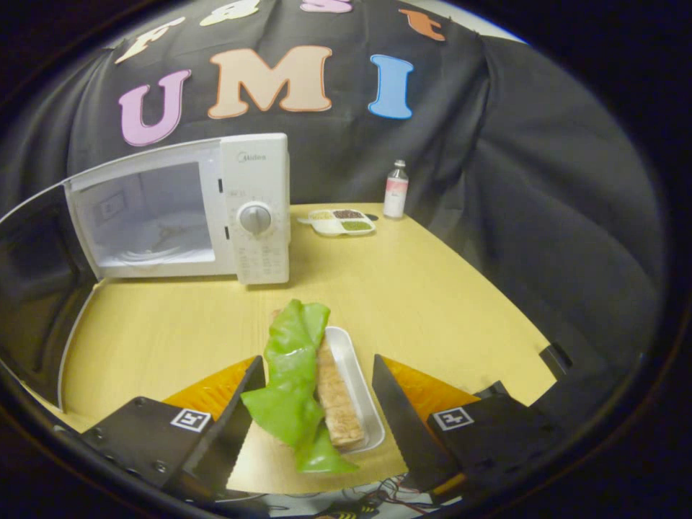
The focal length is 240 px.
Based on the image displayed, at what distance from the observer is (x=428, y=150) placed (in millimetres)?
707

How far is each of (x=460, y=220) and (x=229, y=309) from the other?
93.6 centimetres

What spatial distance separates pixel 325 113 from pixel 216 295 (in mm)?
620

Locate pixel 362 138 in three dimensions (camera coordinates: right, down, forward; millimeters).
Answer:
(65, -432, 630)

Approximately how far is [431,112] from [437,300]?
70.7 centimetres

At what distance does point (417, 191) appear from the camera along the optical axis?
31.78 inches

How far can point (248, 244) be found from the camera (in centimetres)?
30.6

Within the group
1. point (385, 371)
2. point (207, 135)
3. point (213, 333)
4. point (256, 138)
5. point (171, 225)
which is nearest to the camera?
point (385, 371)

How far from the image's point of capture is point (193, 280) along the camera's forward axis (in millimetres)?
347

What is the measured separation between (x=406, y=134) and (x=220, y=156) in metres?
0.651

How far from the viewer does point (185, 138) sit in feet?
1.539

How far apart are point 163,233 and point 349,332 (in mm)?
446

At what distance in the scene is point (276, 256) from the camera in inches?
13.02

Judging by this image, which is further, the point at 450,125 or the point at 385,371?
the point at 450,125

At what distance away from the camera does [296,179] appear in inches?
26.24

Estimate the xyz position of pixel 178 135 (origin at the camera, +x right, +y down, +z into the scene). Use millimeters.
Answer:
(-486, -438, 453)

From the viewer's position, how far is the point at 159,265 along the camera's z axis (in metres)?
0.314

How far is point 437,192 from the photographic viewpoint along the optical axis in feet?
2.741

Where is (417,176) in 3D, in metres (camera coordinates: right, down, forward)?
(0.269, -0.342, 0.765)

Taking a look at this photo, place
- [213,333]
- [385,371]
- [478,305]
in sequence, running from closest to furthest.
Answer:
[385,371]
[213,333]
[478,305]

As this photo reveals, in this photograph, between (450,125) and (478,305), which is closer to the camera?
(478,305)

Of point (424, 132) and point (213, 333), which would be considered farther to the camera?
point (424, 132)

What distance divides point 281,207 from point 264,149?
3.60 inches
